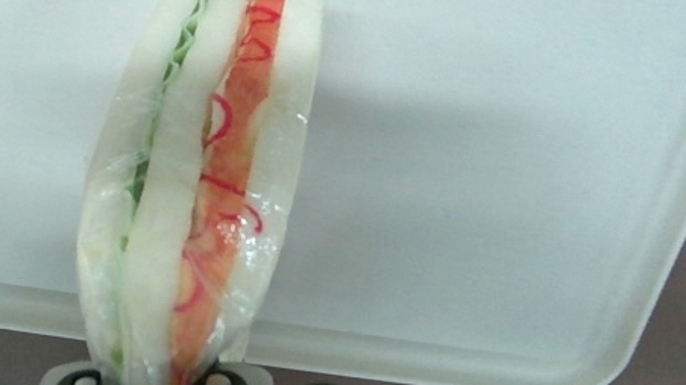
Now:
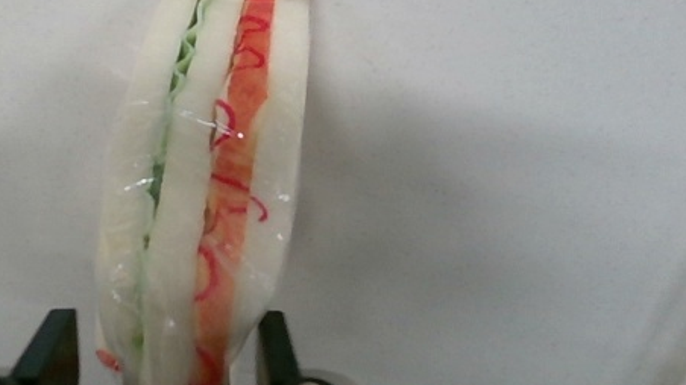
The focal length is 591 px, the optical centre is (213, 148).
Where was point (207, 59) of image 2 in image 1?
moved
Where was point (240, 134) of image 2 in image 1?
moved
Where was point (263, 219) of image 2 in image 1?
moved
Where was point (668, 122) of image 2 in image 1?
out of view
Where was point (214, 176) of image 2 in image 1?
moved
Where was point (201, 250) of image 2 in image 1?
moved
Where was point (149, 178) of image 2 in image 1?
moved
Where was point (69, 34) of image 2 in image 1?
out of view
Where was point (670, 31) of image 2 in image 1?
out of view
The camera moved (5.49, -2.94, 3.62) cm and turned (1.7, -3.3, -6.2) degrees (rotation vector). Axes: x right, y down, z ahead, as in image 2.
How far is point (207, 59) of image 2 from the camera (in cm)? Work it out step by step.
Match in image 1: it moved, so can't triangulate
Depth by eye: about 17.3 cm
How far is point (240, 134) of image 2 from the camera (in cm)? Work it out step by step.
Match in image 1: it moved, so can't triangulate
Depth by eye: about 15.9 cm
